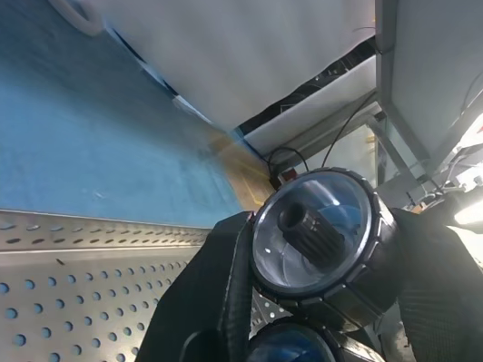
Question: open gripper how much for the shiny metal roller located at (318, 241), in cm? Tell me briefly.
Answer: Measured across, the shiny metal roller located at (318, 241) comes to 3.3 cm.

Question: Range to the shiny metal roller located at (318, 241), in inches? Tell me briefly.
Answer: The distance between the lens and the shiny metal roller located at (318, 241) is 3.2 in.

